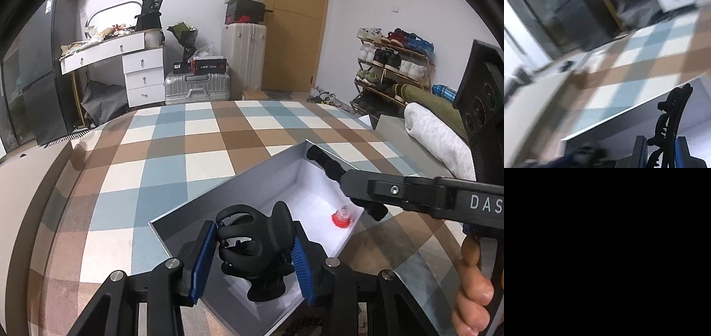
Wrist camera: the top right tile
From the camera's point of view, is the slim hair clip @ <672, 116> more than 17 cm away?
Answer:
nope
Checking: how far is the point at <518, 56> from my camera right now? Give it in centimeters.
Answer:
The point at <518, 56> sits about 316.2 cm away.
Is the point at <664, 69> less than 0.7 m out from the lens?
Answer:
yep
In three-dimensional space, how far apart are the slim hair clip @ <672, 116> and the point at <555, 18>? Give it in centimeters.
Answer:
~255.4 cm
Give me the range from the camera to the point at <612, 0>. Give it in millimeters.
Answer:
Depth: 2034 mm.
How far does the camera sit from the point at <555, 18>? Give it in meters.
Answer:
Depth: 2.403 m.
